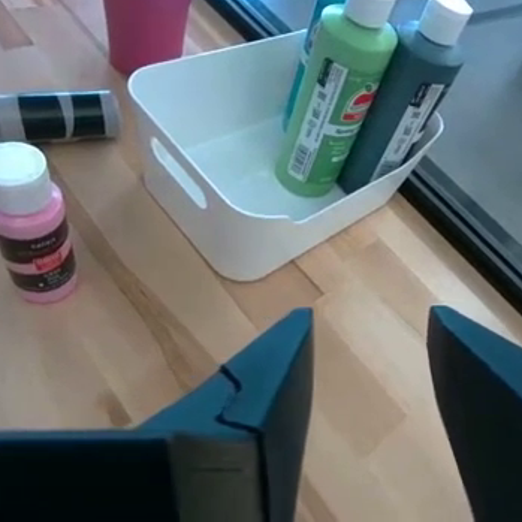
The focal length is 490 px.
Which appears later when sweeping across the photo from left to right, the black bottle seen at (44, 115) or the dark teal bottle seen at (412, 88)?
a. the dark teal bottle
b. the black bottle
a.
Dragging the mouse pointer from the green bottle seen at (341, 83) to the pink bottle seen at (29, 225) in this image, which way would it move, right or left?
a. left
b. right
a.
Which way should the pink bottle seen at (29, 225) be pushed to move it toward the nearest side edge of the photo, right or left?
a. left
b. right
a.
Scanning this image left to right, as in English, would you reach the green bottle seen at (341, 83) after or before the centre?
a. before
b. after
b.
Would swinging the camera right bring the black bottle seen at (44, 115) closer to the middle of the image?
a. yes
b. no
b.
